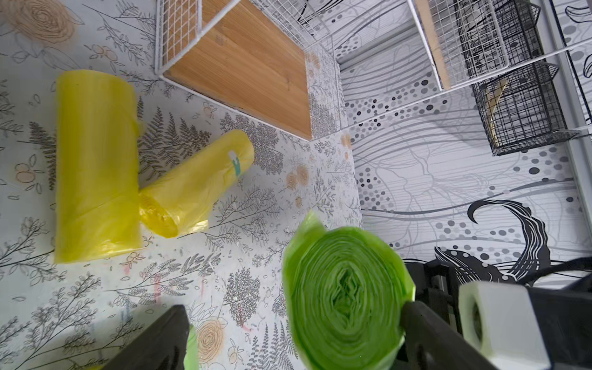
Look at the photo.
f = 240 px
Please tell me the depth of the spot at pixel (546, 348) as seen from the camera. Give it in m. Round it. Roughly 0.10 m
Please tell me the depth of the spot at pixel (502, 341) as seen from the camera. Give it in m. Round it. Roughly 0.11 m
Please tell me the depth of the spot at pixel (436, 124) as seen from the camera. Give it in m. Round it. Roughly 0.63 m
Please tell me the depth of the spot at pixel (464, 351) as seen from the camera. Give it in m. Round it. Roughly 0.07 m
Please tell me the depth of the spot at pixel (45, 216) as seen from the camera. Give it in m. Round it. Roughly 0.17 m
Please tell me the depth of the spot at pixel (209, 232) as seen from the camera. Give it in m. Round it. Roughly 0.28 m
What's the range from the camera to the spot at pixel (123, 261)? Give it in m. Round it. Roughly 0.21 m
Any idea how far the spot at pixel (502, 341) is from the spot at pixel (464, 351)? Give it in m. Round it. Roughly 0.06 m
